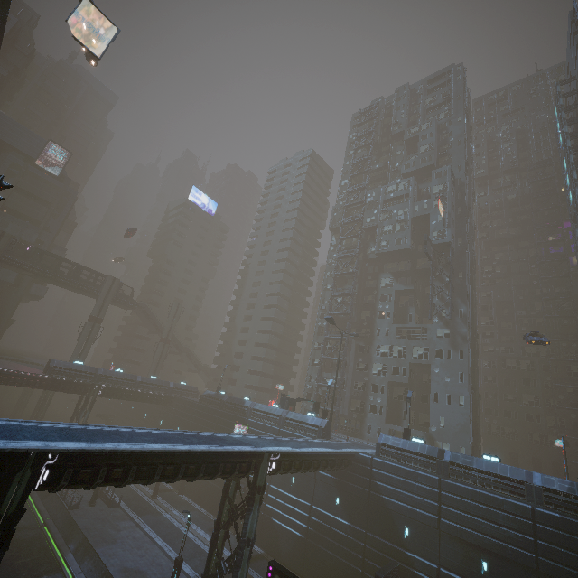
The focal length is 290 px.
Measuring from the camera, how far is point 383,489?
86.9 ft

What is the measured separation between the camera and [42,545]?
26.3 meters

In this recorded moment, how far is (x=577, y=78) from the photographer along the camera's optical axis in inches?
1793

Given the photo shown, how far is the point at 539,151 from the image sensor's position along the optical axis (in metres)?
66.2

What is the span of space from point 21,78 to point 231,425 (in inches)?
4213

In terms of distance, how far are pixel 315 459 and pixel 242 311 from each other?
49.9 m

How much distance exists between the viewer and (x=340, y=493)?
28.8 meters

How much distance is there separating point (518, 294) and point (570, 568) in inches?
2076

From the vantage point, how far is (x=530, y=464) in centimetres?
4862

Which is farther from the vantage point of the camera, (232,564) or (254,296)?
(254,296)

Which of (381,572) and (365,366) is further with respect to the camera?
(365,366)

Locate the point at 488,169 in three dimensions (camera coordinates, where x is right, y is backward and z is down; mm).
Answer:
(50775, -73688, -30511)

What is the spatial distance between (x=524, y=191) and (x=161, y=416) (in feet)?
297

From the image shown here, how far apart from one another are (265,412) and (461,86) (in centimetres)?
7107

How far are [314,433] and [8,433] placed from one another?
27965mm

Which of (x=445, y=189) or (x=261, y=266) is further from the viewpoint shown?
(x=261, y=266)

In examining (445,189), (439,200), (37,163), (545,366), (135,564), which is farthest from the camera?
(37,163)

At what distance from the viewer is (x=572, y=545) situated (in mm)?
18812

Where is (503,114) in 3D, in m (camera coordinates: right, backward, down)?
(57.43, -77.38, -46.79)

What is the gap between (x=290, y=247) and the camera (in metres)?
71.1

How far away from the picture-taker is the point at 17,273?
173 feet

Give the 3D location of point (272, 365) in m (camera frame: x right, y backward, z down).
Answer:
(-3.65, -63.09, 16.66)

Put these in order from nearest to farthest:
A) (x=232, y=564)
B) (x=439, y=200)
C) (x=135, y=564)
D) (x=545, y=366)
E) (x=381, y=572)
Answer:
(x=232, y=564), (x=381, y=572), (x=135, y=564), (x=439, y=200), (x=545, y=366)
